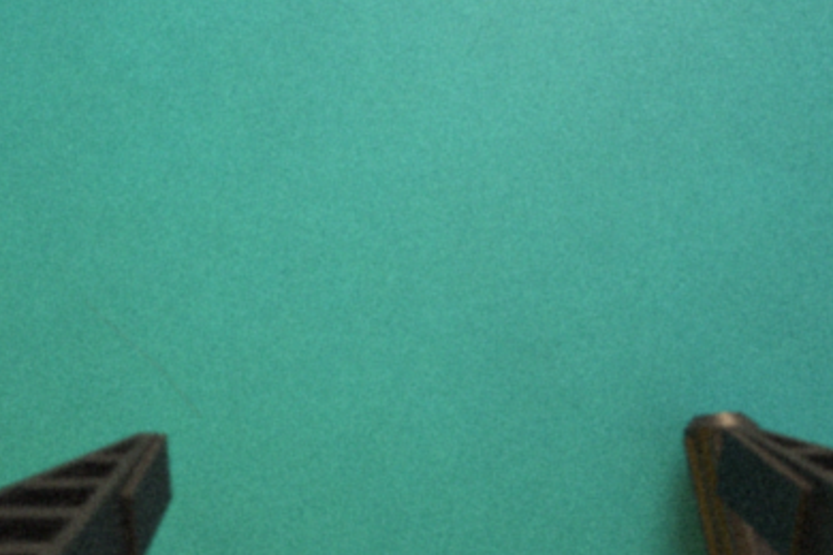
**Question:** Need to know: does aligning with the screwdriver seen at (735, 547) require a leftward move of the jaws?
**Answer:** Nope

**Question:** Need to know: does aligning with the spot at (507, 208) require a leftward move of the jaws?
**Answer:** Nope

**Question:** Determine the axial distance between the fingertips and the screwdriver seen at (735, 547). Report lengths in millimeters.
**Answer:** 31 mm

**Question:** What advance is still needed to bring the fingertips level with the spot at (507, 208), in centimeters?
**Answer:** 9.3 cm

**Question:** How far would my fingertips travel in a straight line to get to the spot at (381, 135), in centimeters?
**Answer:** 12.3 cm

